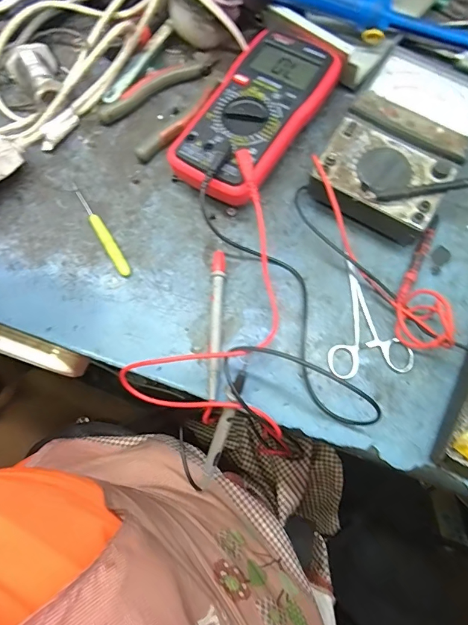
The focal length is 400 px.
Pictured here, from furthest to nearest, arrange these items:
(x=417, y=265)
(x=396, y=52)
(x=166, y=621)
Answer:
(x=396, y=52) → (x=417, y=265) → (x=166, y=621)

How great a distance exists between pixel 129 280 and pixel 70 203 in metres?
0.101

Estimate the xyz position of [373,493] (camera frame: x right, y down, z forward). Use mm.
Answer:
(157, 203, 443)

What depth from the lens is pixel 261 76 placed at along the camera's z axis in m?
0.386

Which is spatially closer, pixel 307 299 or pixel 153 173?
pixel 307 299

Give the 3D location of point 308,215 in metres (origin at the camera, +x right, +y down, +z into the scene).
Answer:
(0.071, -0.091, 0.381)

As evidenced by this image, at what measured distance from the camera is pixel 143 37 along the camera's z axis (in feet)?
1.417

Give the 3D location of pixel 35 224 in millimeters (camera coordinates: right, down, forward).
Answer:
(-186, -82, 388)

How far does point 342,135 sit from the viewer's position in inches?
14.20

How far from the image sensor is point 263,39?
39.9 cm

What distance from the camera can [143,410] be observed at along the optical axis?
0.707 m

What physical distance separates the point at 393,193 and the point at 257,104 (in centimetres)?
15.1

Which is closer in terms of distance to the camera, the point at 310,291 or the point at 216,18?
the point at 310,291

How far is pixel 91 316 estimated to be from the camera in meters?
0.359

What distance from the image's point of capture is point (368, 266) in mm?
363

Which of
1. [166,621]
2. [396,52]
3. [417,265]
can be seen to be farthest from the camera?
[396,52]

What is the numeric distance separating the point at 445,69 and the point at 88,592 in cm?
49.1

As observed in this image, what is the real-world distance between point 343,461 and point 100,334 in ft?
0.991

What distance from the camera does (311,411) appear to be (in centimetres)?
32.5

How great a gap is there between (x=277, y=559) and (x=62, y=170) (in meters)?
0.420

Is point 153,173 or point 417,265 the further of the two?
point 153,173

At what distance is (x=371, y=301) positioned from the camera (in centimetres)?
35.1

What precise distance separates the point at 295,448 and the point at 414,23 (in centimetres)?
46.6
